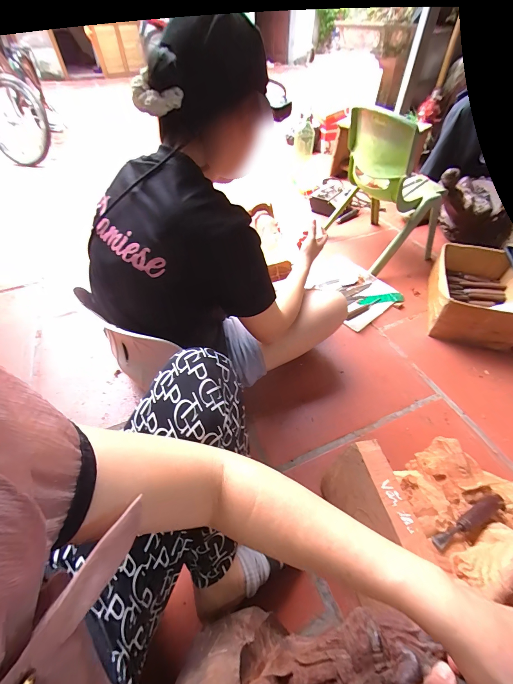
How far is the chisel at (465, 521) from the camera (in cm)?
46.4
